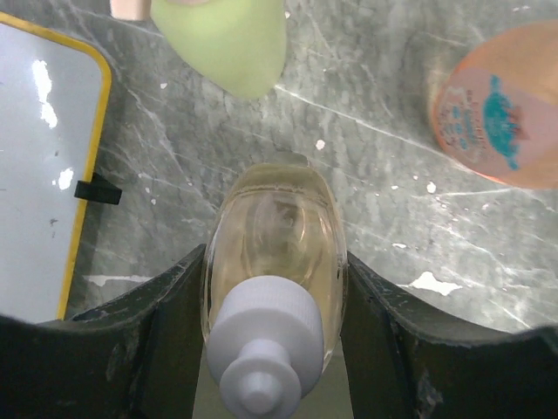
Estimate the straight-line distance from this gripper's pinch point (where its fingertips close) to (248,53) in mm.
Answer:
97

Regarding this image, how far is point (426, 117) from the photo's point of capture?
26.0 centimetres

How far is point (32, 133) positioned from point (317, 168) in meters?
0.21

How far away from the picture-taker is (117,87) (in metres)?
0.27

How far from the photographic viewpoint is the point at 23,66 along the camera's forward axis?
0.22 metres

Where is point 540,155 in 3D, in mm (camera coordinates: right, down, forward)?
(120, -26, 154)

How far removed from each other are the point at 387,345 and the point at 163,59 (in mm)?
263

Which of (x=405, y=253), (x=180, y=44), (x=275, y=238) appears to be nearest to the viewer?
(x=275, y=238)

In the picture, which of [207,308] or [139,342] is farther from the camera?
[207,308]

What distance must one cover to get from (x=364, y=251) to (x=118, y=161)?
218mm

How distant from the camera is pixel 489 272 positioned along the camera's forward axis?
283 millimetres

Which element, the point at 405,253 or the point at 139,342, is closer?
the point at 139,342

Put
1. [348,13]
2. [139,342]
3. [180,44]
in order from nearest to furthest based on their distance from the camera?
[139,342], [180,44], [348,13]

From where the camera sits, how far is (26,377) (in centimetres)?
4.4

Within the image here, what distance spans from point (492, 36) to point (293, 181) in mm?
217

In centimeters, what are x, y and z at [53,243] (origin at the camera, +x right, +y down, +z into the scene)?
(-17.4, 2.4, 26.3)

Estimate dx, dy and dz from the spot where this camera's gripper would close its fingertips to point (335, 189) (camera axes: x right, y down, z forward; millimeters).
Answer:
(45, -36, 126)

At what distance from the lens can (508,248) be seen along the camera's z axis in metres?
0.28

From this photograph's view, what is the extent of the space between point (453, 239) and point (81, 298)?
33.0 centimetres

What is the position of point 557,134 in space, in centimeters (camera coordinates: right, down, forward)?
(11.4, -3.1, 13.7)

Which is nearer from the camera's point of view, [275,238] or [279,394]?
[279,394]

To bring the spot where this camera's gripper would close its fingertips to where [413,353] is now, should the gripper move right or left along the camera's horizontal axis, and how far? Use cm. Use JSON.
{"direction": "right", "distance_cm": 2.3}

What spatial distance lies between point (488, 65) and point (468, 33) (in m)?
0.09

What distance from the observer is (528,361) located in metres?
0.04

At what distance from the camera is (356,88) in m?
0.26

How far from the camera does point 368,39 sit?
0.823 feet

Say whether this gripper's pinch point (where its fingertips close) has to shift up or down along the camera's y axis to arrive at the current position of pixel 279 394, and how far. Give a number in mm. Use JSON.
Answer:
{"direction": "down", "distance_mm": 22}
